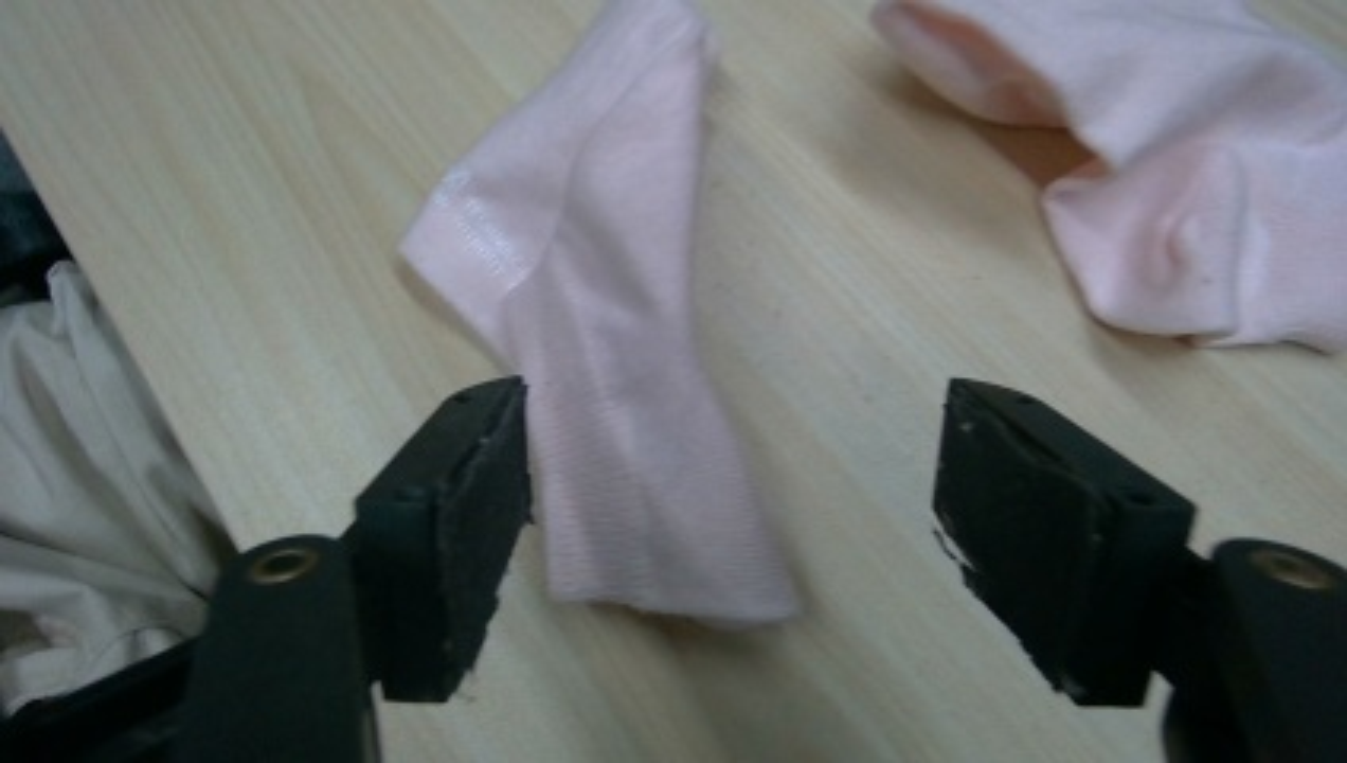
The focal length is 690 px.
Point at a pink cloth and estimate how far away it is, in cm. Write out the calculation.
Location: (548, 236)
Opposite edges: (547, 82), (627, 601)
Size in the image = √((627 - 547)² + (601 - 82)²) = 525 px
Physical size ≈ 12.0 cm
Depth = focal length · physical size / size in the image = 690 · 12.0 / 525 = 15.8 cm
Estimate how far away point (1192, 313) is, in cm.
14.1
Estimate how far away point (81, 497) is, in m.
0.201
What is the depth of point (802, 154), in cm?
17.2
